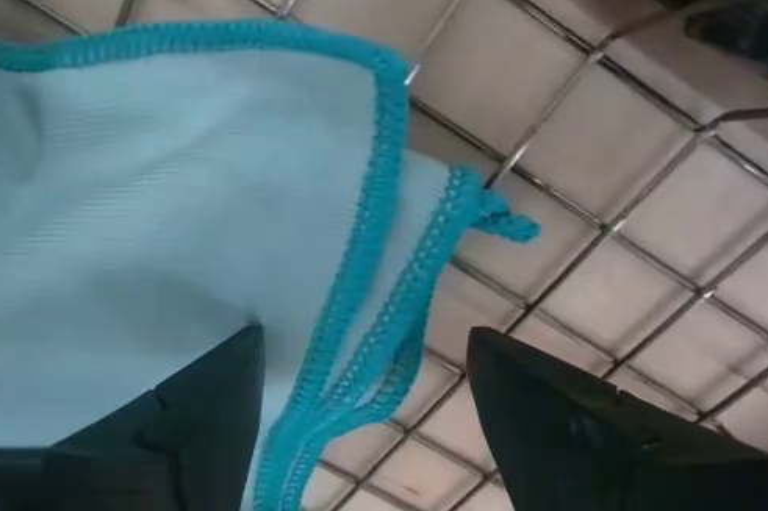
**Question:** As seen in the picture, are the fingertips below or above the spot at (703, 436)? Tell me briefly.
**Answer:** In the picture, the fingertips are above the spot at (703, 436).

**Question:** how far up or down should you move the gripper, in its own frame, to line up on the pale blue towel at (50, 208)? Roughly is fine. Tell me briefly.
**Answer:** Approximately 1 inch up.

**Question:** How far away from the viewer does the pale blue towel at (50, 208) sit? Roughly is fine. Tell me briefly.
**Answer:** Estimated at 4 inches.

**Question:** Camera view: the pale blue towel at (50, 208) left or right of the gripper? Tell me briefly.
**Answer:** Confirmed: left.

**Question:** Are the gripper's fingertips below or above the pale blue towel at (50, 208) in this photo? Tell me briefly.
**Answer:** The gripper's fingertips appear below the pale blue towel at (50, 208) in the photo.

